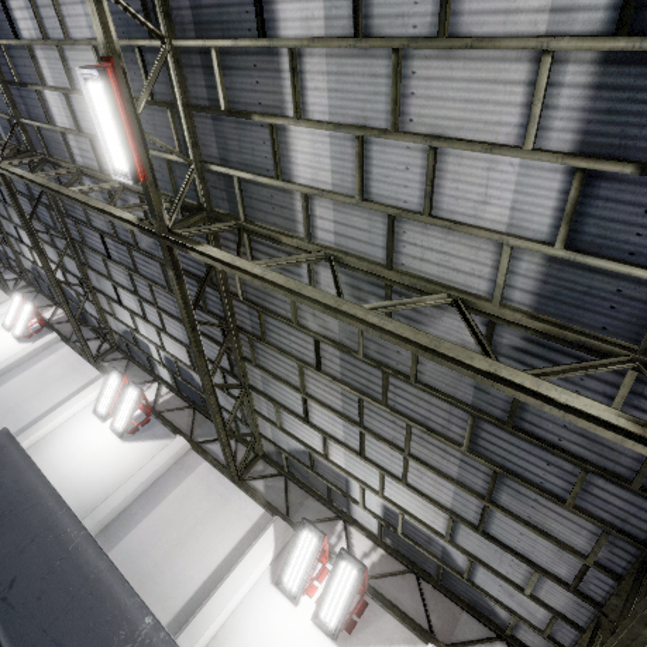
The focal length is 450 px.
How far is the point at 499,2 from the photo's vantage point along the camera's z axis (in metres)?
3.82

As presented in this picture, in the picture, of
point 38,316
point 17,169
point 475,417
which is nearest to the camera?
point 475,417

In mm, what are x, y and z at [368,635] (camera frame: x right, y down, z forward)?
(827, 6184, 9885)

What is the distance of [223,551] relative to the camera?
11089 millimetres

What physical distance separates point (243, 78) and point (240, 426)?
970 centimetres

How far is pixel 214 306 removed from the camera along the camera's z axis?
398 inches

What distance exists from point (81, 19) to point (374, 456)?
32.5ft

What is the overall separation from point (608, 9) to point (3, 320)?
2124 cm

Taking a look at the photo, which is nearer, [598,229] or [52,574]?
[52,574]

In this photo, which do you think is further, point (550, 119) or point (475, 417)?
point (475, 417)

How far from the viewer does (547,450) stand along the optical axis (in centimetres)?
642

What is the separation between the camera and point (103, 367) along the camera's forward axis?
15777 millimetres

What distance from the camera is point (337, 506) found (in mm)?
11849

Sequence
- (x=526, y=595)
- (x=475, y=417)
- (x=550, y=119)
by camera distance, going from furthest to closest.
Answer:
1. (x=526, y=595)
2. (x=475, y=417)
3. (x=550, y=119)

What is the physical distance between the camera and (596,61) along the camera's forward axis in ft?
12.2

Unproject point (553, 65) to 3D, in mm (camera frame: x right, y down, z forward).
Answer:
(1963, -2240, 3892)

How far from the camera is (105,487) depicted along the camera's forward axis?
12.4 metres

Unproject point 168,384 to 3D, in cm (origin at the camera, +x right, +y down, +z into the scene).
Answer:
(-531, 200, 1512)

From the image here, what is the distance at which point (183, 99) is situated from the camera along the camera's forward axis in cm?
673

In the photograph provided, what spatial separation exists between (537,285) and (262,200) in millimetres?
4144

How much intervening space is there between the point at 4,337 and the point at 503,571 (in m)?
18.6

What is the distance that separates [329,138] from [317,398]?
5.48 metres
